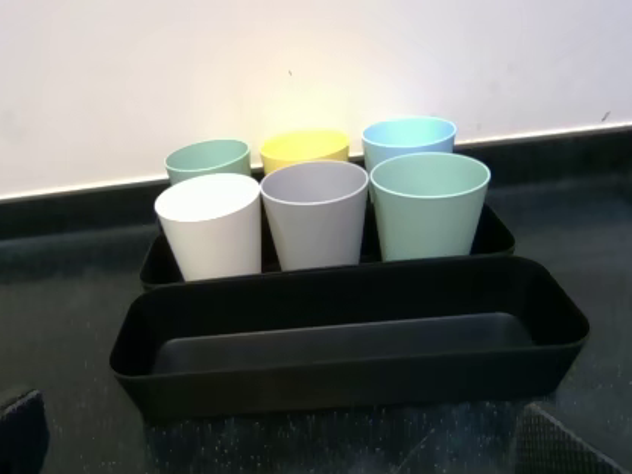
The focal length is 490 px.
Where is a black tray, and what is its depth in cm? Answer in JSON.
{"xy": [444, 328], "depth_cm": 32.5}
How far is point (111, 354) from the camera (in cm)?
28.4
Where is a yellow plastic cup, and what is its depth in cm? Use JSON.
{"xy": [306, 145], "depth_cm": 42.8}
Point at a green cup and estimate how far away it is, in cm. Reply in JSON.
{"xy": [427, 183], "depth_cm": 35.7}
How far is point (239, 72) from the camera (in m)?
0.439
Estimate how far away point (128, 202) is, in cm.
50.0
